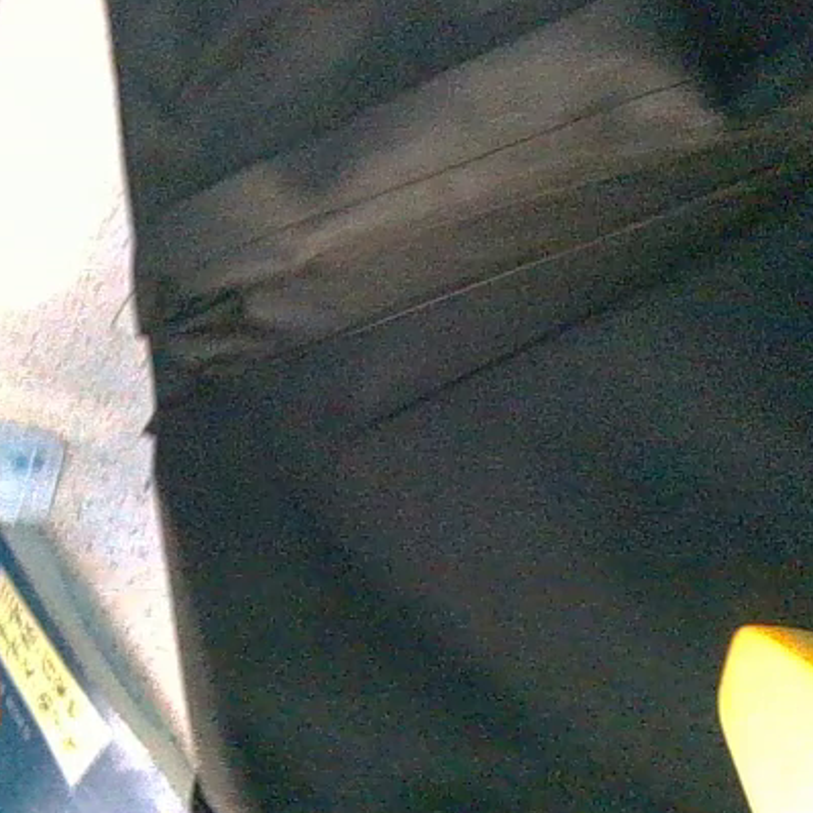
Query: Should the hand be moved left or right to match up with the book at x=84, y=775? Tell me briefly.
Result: Aligning the TCP with the book at x=84, y=775 requires a shift to the left.
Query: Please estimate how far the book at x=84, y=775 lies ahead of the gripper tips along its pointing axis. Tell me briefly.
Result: Looking down the gripper's axis, the fingertips are behind the book at x=84, y=775 by 14.6 centimeters.
